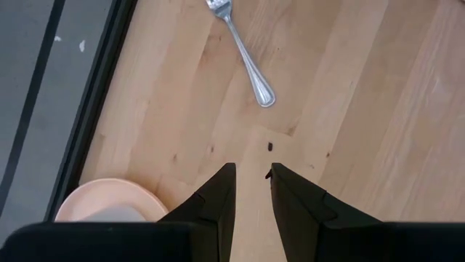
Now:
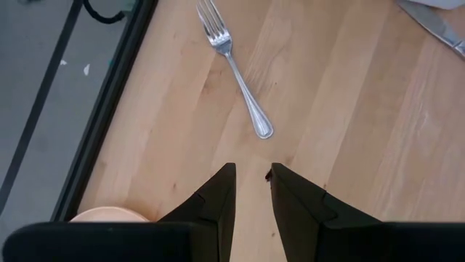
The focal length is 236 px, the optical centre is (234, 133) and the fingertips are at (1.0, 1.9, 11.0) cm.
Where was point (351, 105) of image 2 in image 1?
[358, 70]
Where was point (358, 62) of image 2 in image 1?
[367, 23]
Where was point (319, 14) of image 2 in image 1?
out of view
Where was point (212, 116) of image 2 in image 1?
[212, 85]
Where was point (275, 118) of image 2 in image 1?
[277, 86]
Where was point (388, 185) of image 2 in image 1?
[393, 153]
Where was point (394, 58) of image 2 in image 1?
[406, 18]
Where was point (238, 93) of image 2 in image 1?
[239, 60]
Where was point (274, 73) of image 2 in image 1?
[277, 38]
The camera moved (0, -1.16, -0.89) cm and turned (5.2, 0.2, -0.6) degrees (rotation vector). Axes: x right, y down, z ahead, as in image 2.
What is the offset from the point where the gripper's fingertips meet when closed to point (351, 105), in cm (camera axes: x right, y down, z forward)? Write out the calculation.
Match in image 1: (358, 70)
Lens distortion: small, but the parallax is too slight for a reliable depth
Depth by eye ≈ 28.0 cm
Right of the camera = (x - centre x) × depth / focal length = (351 - 234) × 28.0 / 236 = 13.9 cm
Down from the camera = (y - centre y) × depth / focal length = (105 - 133) × 28.0 / 236 = -3.3 cm
Offset = (right, down, depth) - fingertips = (13.9, -3.3, 28.0) - (1.0, 1.9, 11.0) = (12.9, -5.2, 17.0) cm
Would the fingertips close on that exact spot? no
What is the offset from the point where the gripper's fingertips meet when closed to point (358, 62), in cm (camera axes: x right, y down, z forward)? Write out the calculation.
Match in image 1: (367, 23)
Lens distortion: small
With the camera's turn undone = (367, 23) rotated by (-5.2, -0.2, 0.6) degrees = (362, 50)
Disparity in y = 50 - 62 = -12 px
Pixels from centre = 50 - 133 = -83 px
Depth = (focal length × move down - pixels from centre × move ahead) / disparity = (236 × (-1.16) - (-83) × (-0.89)) / (-12) = (-273.76 - 73.87) / (-12) = -347.63 / (-12) = 29.0 cm
Right of the camera ≈ 15.4 cm
Down from the camera ≈ -8.8 cm
Offset = (right, down, depth) - fingertips = (15.4, -8.8, 29.0) - (1.0, 1.9, 11.0) = (14.4, -10.7, 18.0) cm
Would the fingertips close on that exact spot? no
